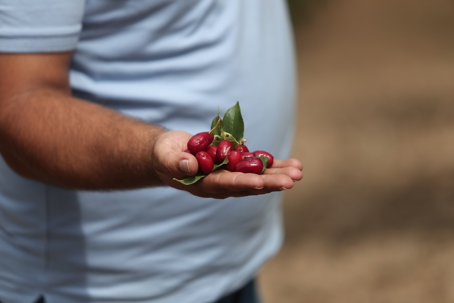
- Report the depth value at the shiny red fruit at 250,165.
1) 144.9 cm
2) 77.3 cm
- 2) 77.3 cm
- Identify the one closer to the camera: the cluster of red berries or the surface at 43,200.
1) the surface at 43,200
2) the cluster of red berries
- 2) the cluster of red berries
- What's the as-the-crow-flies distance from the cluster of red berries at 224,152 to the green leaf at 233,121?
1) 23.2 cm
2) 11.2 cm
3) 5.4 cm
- 3) 5.4 cm
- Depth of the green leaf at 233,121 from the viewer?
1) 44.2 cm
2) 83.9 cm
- 2) 83.9 cm
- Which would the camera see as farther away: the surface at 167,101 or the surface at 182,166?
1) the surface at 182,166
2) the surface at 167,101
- 2) the surface at 167,101
